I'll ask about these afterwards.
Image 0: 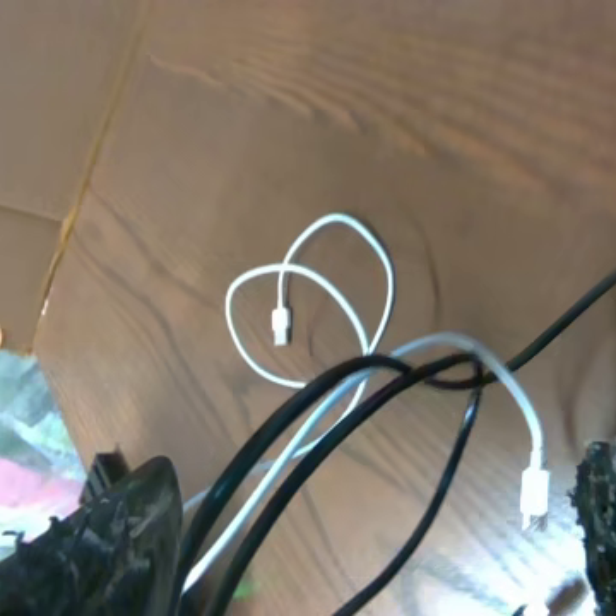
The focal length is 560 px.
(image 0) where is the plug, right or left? right
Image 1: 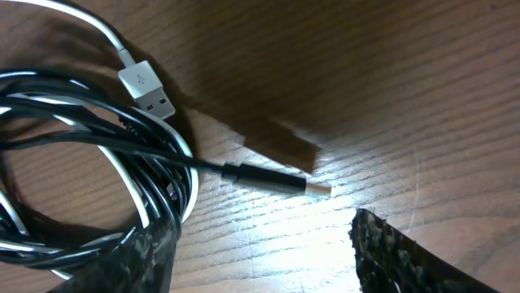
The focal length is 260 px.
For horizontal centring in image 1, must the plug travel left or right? right
